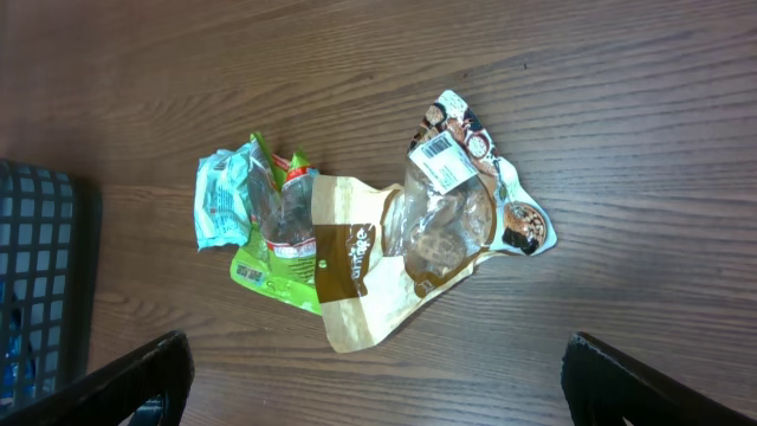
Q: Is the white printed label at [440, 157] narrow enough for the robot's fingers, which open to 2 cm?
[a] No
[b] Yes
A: a
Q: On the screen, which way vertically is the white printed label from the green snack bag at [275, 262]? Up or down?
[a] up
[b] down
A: a
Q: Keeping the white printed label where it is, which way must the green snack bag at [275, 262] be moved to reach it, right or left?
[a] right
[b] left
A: a
